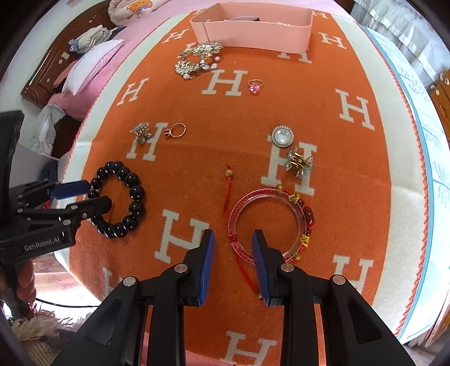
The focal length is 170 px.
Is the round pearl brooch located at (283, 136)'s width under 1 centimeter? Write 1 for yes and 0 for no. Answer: 0
